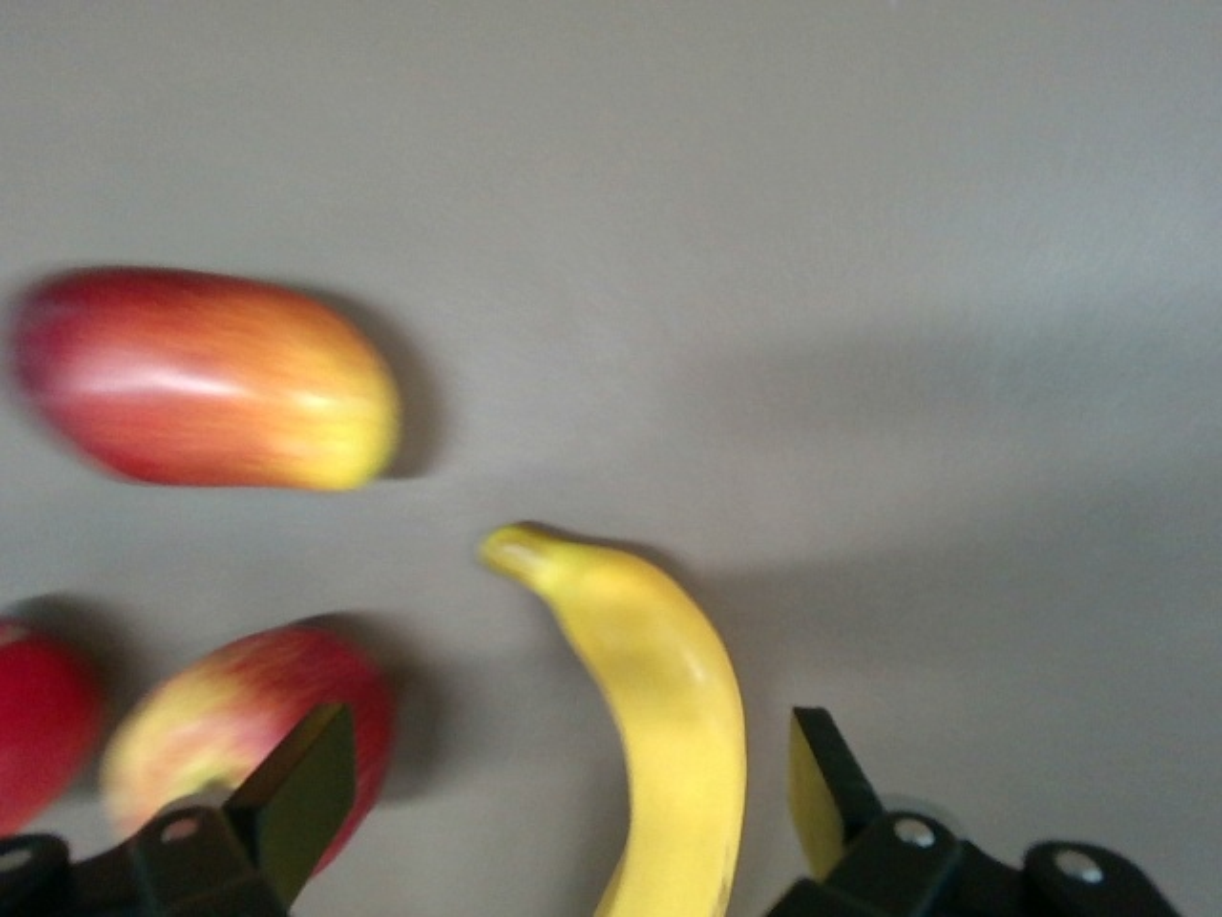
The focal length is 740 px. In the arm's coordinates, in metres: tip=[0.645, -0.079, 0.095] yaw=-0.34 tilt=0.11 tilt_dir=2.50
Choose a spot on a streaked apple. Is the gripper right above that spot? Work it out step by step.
Streaked apple: at (52, 705)
Going straight down, the gripper lands at: (602, 667)
Error right in the picture ≈ -0.180 m
Error up in the picture ≈ -0.015 m
Picture right, in the arm's axes = (cos(yaw), sin(yaw)) = (cos(-0.34), sin(-0.34)) = (0.943, -0.333)
Picture up, in the arm's axes = (-sin(yaw), cos(yaw)) = (0.333, 0.943)
Move = error right · picture right + error up · picture up = -0.180 · (0.943, -0.333) + (-0.015) · (0.333, 0.943) = (-0.175, 0.046) m
Target = tip + move = (0.645, -0.079) + (-0.175, 0.046) = (0.470, -0.033) m
Length of the move = √((-0.175)² + 0.046²) = 0.181 m
Lined up (within 0.02 m)? 0.181 ≥ 0.02, so no
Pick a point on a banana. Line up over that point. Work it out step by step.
Banana: at (655, 658)
Going straight down, the gripper lands at: (602, 667)
Error right in the picture ≈ 0.016 m
Error up in the picture ≈ 0.003 m
Picture right, in the arm's axes = (cos(yaw), sin(yaw)) = (cos(-0.34), sin(-0.34)) = (0.943, -0.333)
Picture up, in the arm's axes = (-sin(yaw), cos(yaw)) = (0.333, 0.943)
Move = error right · picture right + error up · picture up = 0.016 · (0.943, -0.333) + 0.003 · (0.333, 0.943) = (0.016, -0.002) m
Target = tip + move = (0.645, -0.079) + (0.016, -0.002) = (0.661, -0.081) m
Length of the move = √(0.016² + (-0.002)²) = 0.016 m
Lined up already (within 0.02 m)? 0.016 < 0.02, so yes
